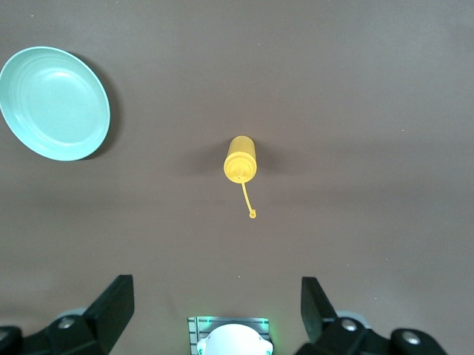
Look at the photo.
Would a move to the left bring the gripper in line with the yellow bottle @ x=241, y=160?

no

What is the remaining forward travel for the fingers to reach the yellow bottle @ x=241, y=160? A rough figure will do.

0.25 metres

